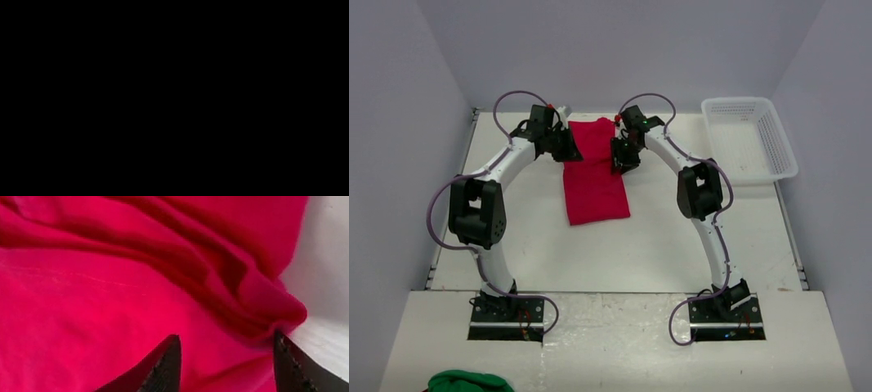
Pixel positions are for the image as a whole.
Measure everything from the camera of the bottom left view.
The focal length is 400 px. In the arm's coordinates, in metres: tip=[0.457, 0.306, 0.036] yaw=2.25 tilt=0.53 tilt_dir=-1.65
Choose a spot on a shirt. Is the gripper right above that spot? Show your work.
Shirt: at (234, 289)
Going straight down, the gripper lands at: (235, 321)
Error right in the image: about 0.000 m
Error up in the image: about 0.014 m
Image right, in the arm's axes = (cos(yaw), sin(yaw)) = (cos(2.25), sin(2.25)) = (-0.628, 0.778)
Image up, in the arm's axes = (-sin(yaw), cos(yaw)) = (-0.778, -0.628)
Move = error right * image right + error up * image up = 0.000 * (-0.628, 0.778) + 0.014 * (-0.778, -0.628) = (-0.011, -0.009) m
New position = tip + move = (0.457, 0.306) + (-0.011, -0.009) = (0.446, 0.297) m
Distance to move = sqrt((-0.011)^2 + (-0.009)^2) = 0.014 m
Lined up (within 0.02 m)? 0.014 < 0.02, so yes
